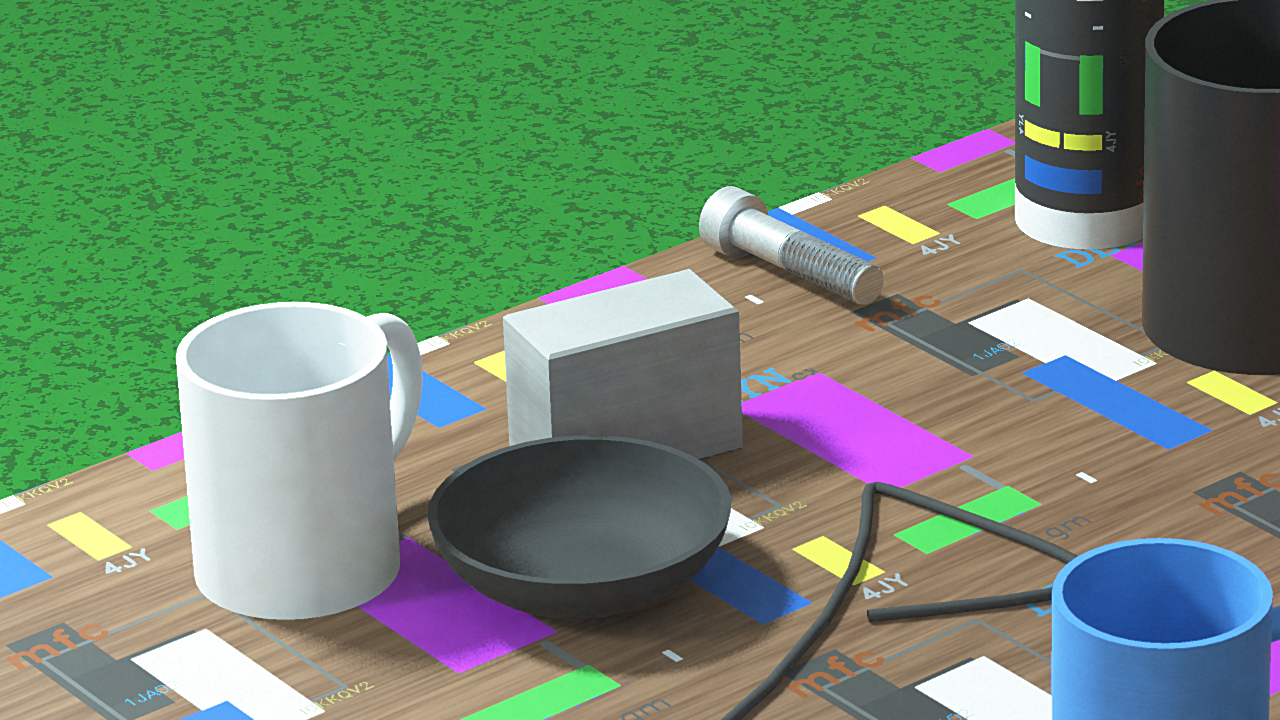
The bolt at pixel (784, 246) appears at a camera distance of 6.2ft.
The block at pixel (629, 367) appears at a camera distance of 5.7ft.
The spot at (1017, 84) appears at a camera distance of 6.3ft.
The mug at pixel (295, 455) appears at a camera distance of 5.5ft.
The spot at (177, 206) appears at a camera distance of 11.3ft.
